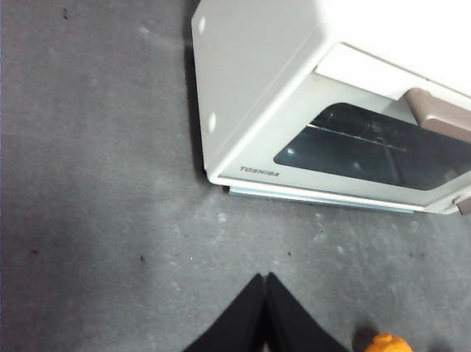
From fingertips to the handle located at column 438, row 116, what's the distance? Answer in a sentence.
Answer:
The handle located at column 438, row 116 is located 18.8 cm from the end effector's fingertips.
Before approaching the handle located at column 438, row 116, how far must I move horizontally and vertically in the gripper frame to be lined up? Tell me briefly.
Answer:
Shift 11.5 cm to the right and 3.3 cm up.
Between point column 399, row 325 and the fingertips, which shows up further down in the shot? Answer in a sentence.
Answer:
In the shot, point column 399, row 325 appears further down.
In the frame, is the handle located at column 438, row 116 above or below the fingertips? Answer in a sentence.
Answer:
The handle located at column 438, row 116 appears above the fingertips in the frame.
